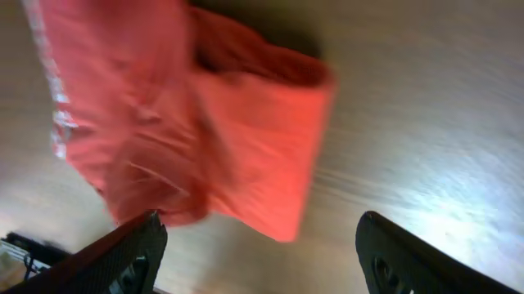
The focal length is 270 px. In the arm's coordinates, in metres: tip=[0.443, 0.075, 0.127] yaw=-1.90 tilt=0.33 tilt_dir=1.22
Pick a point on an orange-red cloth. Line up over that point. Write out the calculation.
Orange-red cloth: pixel (193, 103)
Going straight down, the gripper lands at: (307, 144)
Gap right in the image: about -0.076 m
Gap up in the image: about 0.024 m
Image right, in the arm's axes = (cos(yaw), sin(yaw)) = (cos(-1.90), sin(-1.90)) = (-0.323, -0.946)
Image up, in the arm's axes = (-sin(yaw), cos(yaw)) = (0.946, -0.323)
Move = gap right * image right + gap up * image up = -0.076 * (-0.323, -0.946) + 0.024 * (0.946, -0.323) = (0.047, 0.064) m
Goal = tip + move = (0.443, 0.075) + (0.047, 0.064) = (0.490, 0.139) m
Length of the move = sqrt(0.047^2 + 0.064^2) = 0.079 m
Lined up before the move (within 0.02 m)? 0.079 >= 0.02, so no
